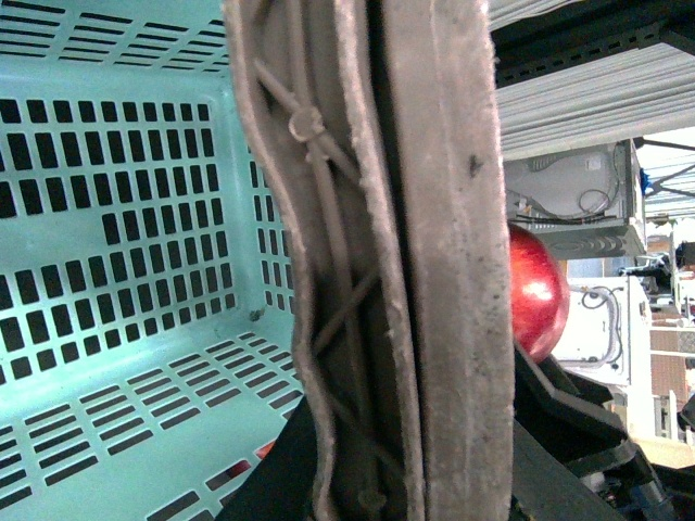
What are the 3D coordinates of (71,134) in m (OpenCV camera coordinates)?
(-0.173, -0.082, 0.270)

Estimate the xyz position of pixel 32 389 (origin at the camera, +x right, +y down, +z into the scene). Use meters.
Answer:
(-0.205, 0.081, 0.279)

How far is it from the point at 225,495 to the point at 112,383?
138 mm

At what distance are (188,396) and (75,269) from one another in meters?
0.113

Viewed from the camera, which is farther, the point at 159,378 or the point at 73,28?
the point at 159,378

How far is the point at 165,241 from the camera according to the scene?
322 millimetres

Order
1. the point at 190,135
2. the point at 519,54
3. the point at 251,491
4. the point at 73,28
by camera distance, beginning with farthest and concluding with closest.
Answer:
the point at 519,54 > the point at 190,135 > the point at 73,28 > the point at 251,491

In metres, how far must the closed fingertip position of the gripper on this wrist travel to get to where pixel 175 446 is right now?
0.202

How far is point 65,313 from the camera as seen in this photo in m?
0.287

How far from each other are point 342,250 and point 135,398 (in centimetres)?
27.2

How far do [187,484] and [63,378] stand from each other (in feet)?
0.431

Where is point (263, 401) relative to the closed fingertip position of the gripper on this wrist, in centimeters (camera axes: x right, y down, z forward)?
(-6.4, 6.9, 18.3)

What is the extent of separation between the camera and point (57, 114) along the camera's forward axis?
0.263m

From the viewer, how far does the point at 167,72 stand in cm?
29.5

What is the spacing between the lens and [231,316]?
1.206ft

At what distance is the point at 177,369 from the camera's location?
318 mm

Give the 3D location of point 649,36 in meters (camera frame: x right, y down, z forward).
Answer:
(0.409, -0.308, 0.580)

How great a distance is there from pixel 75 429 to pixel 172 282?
0.116 meters

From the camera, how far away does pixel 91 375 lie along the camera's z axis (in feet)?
0.990

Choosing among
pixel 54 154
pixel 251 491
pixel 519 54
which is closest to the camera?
pixel 251 491

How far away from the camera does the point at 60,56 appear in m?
0.243

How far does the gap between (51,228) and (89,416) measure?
12.2 centimetres

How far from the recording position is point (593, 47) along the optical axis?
0.612 metres

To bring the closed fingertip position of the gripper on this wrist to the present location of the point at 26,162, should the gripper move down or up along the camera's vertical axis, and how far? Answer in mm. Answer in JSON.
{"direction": "up", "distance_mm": 83}

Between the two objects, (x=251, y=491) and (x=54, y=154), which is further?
(x=54, y=154)

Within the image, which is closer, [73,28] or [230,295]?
[73,28]

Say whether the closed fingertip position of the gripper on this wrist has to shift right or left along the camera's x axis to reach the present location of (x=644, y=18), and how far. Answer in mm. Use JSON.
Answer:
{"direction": "right", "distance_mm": 382}
